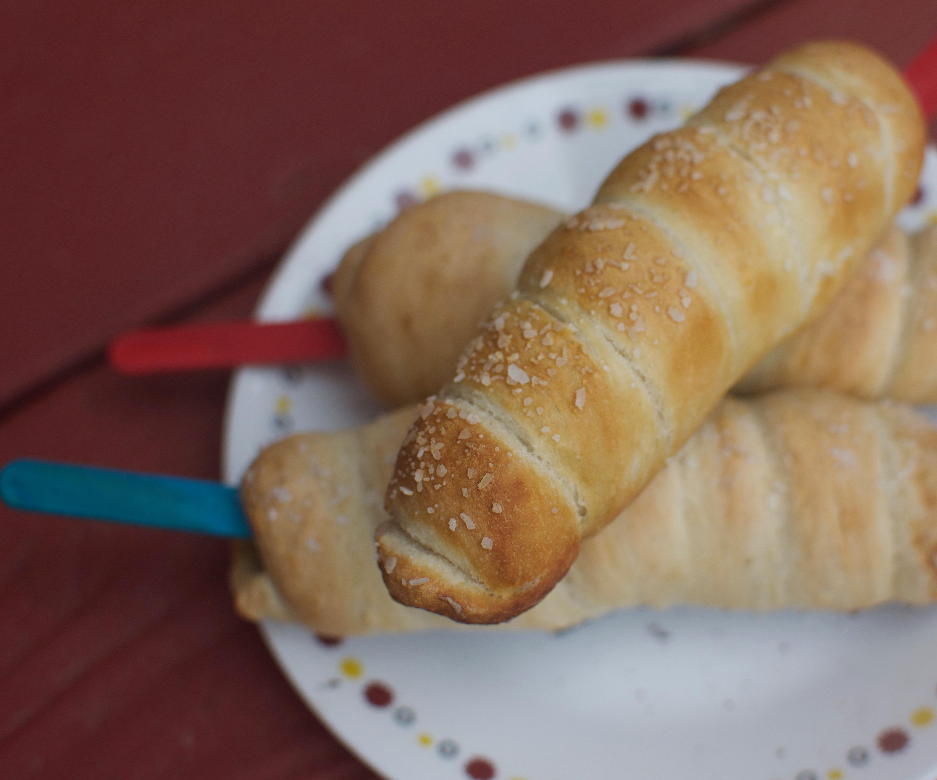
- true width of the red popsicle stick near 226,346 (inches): 0.4
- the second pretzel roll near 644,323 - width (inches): 1.5
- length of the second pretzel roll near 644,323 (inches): 4.8
